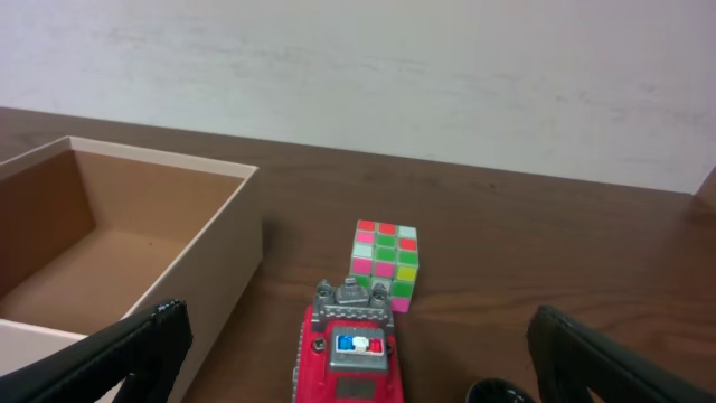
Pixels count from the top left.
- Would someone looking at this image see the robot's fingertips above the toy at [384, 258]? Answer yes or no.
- No.
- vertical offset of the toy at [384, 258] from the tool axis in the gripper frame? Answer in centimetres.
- The up/down move of the end effector in its own frame that lines it up with the toy at [384, 258] is 9.5 centimetres down.
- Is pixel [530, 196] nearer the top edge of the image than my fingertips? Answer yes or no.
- Yes.
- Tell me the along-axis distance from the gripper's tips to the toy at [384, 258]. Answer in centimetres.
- About 17.8 centimetres along the axis.
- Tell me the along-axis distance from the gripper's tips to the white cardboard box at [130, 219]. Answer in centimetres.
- About 24.3 centimetres along the axis.
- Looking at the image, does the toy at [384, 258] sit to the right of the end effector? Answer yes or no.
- yes
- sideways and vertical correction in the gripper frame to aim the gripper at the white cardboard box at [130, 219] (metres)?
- Move the gripper 0.224 metres to the left and 0.095 metres down.
